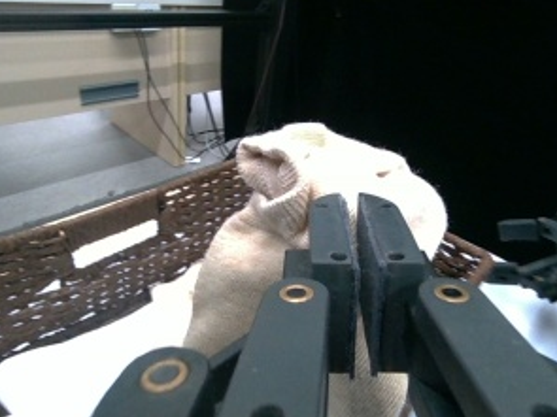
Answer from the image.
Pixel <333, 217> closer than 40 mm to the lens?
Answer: no
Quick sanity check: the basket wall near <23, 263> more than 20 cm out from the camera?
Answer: yes
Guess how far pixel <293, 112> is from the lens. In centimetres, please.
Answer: 166.6 cm
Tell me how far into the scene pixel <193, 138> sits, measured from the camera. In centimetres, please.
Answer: 194.6 cm
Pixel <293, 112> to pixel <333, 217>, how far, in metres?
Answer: 1.619 m
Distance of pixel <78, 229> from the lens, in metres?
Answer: 0.334 m
